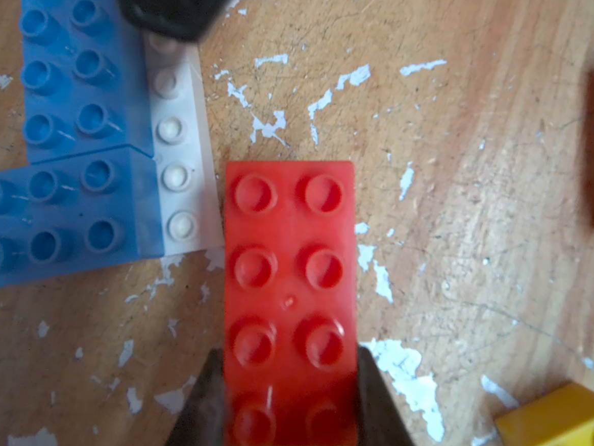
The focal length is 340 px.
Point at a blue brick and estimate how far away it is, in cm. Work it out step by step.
Location: (29, 224)
Edge pixels: (24, 167), (45, 277)
Apparent size = √((45 − 24)² + (277 − 167)²) = 112 px
True size ≈ 3.0 cm
Distance from the camera = focal length × true size / apparent size = 340 × 3.0 / 112 = 9.1 cm
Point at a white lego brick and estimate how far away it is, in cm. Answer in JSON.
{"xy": [179, 121], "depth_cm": 12.0}
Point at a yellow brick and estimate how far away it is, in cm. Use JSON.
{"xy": [570, 439], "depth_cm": 10.1}
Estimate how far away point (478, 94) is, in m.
0.14
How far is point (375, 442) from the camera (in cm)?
6.6
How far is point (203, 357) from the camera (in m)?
0.13
